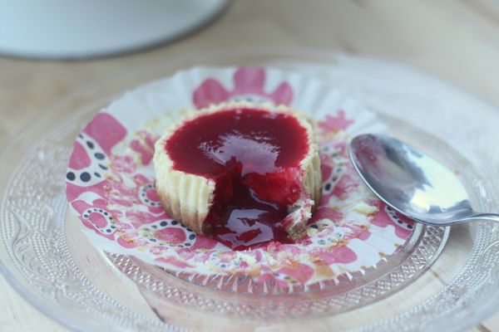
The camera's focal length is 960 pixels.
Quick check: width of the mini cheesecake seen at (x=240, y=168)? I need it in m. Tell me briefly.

To fit around the mini cheesecake seen at (x=240, y=168), the fingers should spread 0.058 metres.

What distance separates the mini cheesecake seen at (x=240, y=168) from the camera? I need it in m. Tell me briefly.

The depth of the mini cheesecake seen at (x=240, y=168) is 0.334 metres.

